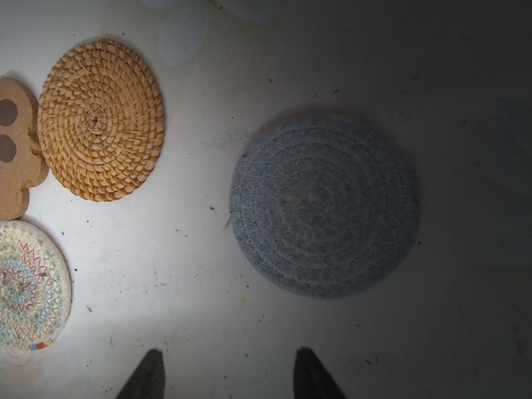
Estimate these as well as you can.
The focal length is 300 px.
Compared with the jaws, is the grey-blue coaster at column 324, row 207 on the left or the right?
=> right
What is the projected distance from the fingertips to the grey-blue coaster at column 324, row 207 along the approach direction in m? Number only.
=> 0.095
